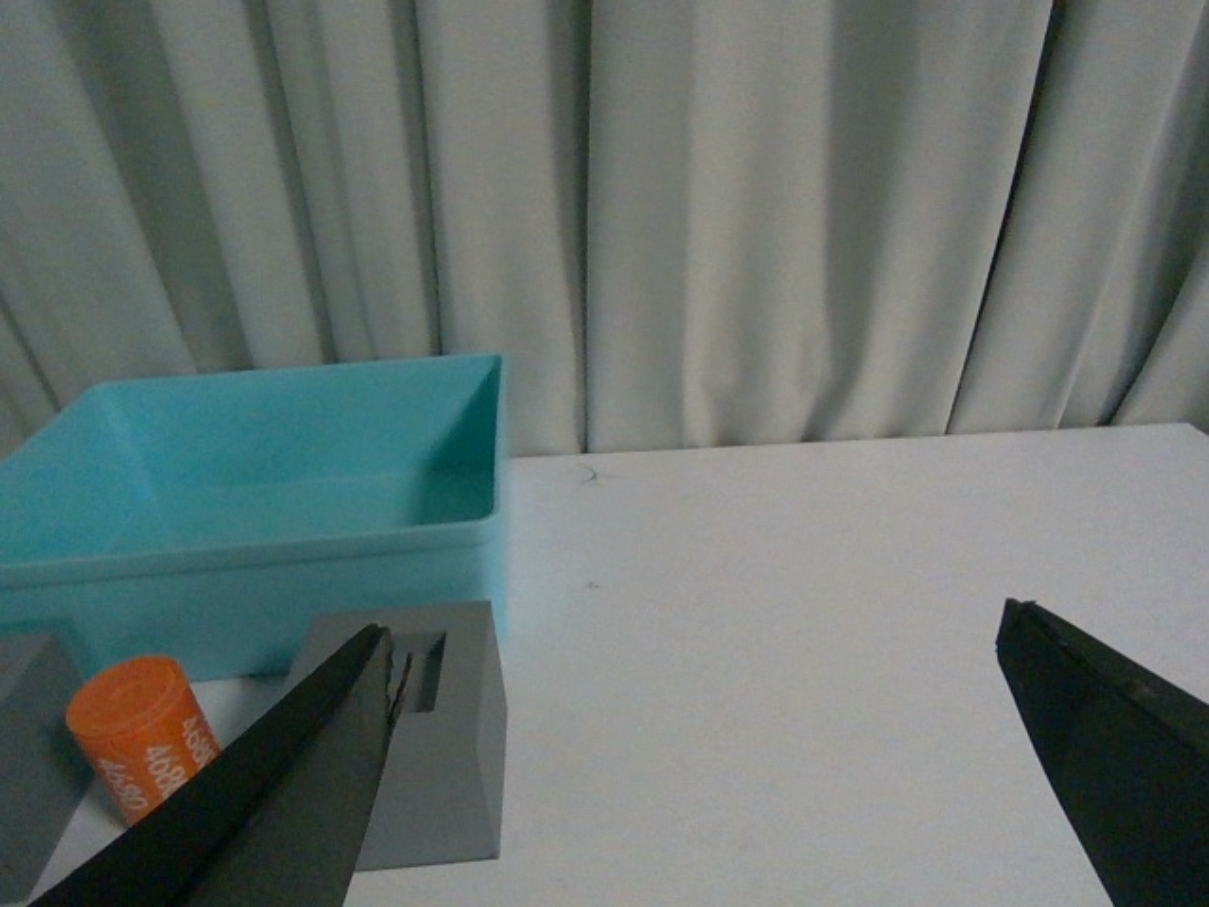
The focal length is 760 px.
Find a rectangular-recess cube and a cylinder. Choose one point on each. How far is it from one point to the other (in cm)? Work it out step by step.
Rectangular-recess cube: at (439, 734), depth: about 31.0 cm
Cylinder: at (138, 734), depth: about 32.2 cm
Gap across the image: about 13.3 cm
Depth gap = 32.2 - 31.0 = 1.2 cm
Straight-line distance = sqrt(gap across the image^2 + depth gap^2) = sqrt(13.3^2 + 1.2^2) = 13.4 cm
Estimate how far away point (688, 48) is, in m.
0.472
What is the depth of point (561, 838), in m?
0.358
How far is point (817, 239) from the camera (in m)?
0.569
